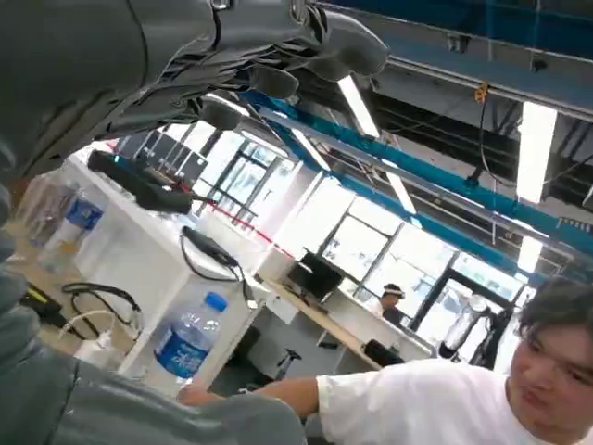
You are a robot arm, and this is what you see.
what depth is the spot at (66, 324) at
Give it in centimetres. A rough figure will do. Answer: 67 centimetres
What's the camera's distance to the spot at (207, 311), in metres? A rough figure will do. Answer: 0.57 metres
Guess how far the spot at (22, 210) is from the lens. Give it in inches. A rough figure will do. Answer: 39 inches
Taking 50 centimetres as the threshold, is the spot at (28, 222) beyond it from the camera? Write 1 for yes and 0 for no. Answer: 1
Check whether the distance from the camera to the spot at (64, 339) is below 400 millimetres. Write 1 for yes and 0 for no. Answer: 0
